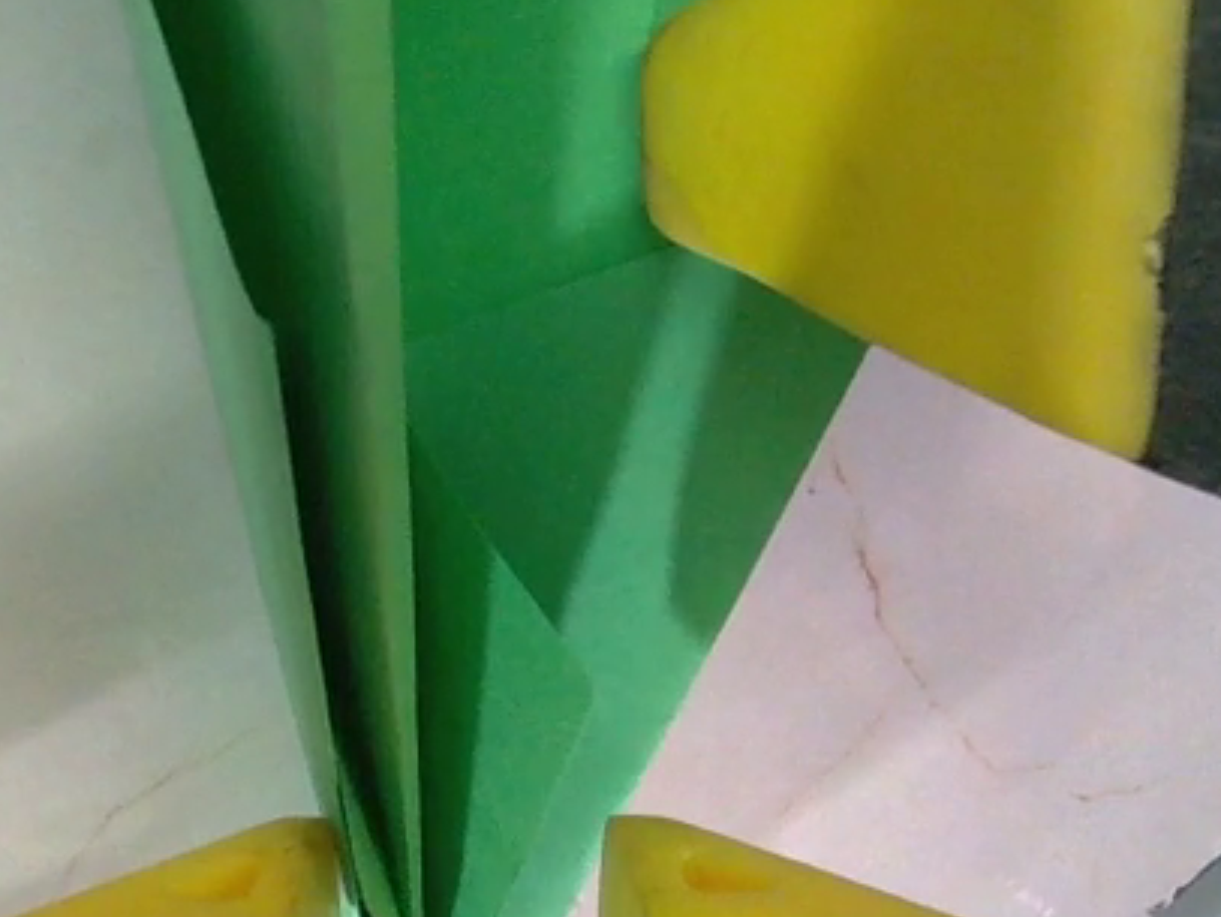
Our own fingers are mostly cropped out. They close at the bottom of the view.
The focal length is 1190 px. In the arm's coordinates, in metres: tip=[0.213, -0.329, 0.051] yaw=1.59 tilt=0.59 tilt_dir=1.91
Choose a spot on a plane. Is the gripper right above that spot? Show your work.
Plane: pixel (509, 260)
Where the gripper would land: (469, 877)
Offset right in the picture ≈ 0.007 m
Offset up in the picture ≈ 0.048 m
Picture right, in the arm's axes = (cos(yaw), sin(yaw)) = (cos(1.59), sin(1.59)) = (-0.019, 1.000)
Picture up, in the arm's axes = (-sin(yaw), cos(yaw)) = (-1.000, -0.019)
Move = offset right × picture right + offset up × picture up = 0.007 × (-0.019, 1.000) + 0.048 × (-1.000, -0.019) = (-0.048, 0.006) m
Target = tip + move = (0.213, -0.329) + (-0.048, 0.006) = (0.165, -0.323) m
Distance to move = √((-0.048)² + 0.006²) = 0.048 m
Lined up (within 0.02 m)? 0.048 ≥ 0.02, so no
